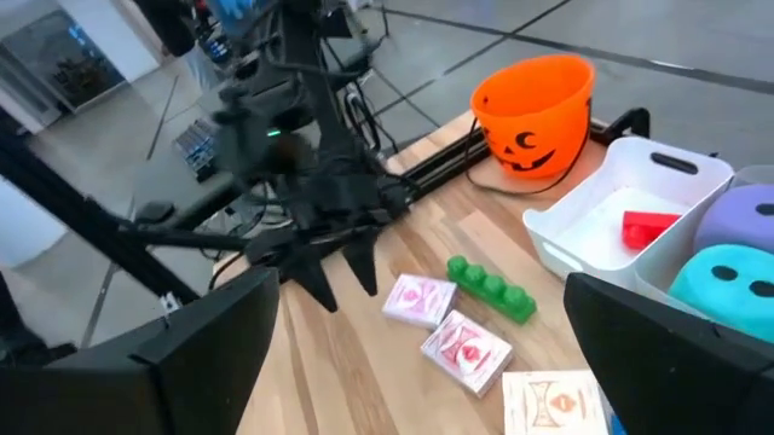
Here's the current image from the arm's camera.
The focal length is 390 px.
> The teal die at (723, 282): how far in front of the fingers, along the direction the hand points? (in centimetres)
20.2
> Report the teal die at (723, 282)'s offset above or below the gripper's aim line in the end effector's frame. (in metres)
down 0.114
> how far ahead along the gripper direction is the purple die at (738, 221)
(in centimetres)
24.9
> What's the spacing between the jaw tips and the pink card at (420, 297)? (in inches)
17.5
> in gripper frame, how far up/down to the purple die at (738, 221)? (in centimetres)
down 7.6
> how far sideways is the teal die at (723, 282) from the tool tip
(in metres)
right 0.281
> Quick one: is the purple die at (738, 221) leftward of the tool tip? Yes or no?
no
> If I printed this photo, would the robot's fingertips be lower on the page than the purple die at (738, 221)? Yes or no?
yes
